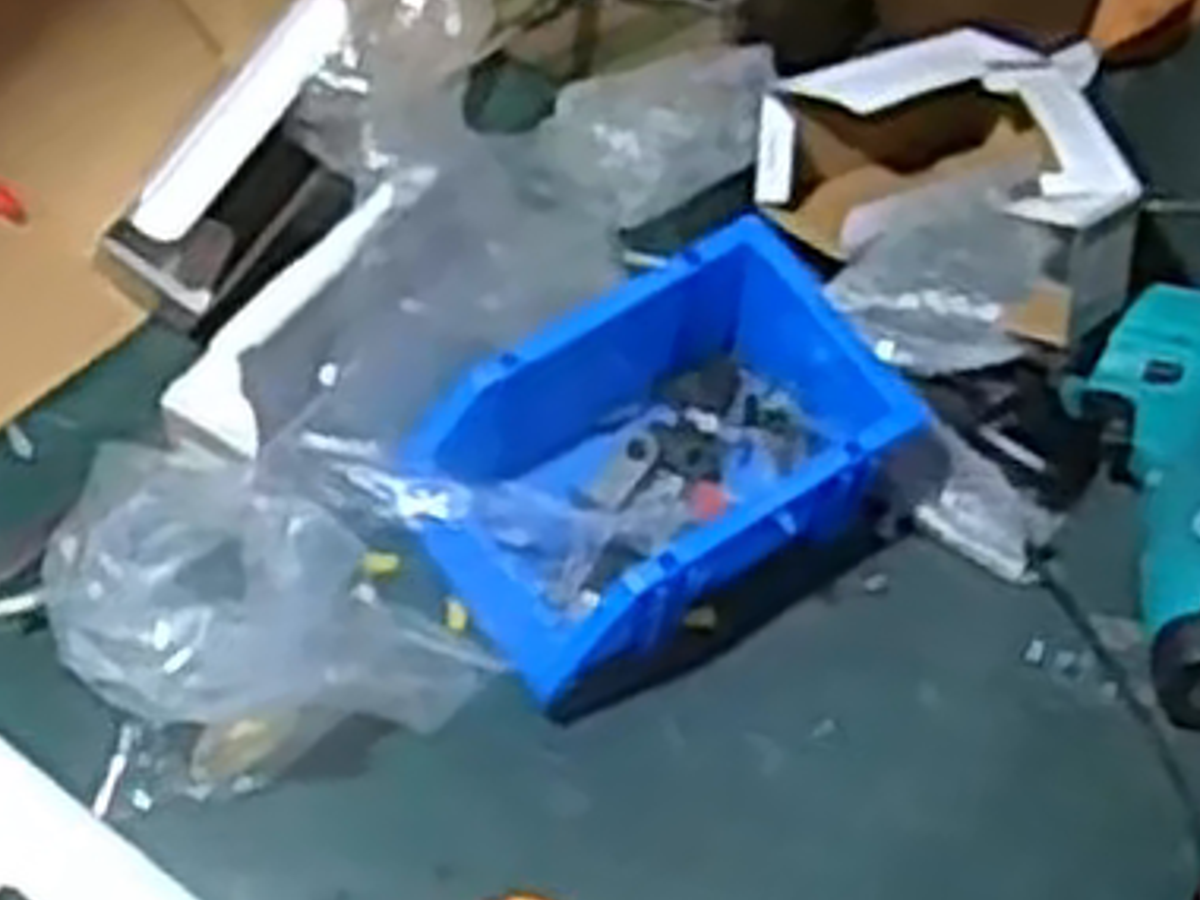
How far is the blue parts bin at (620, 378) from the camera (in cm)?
94.4
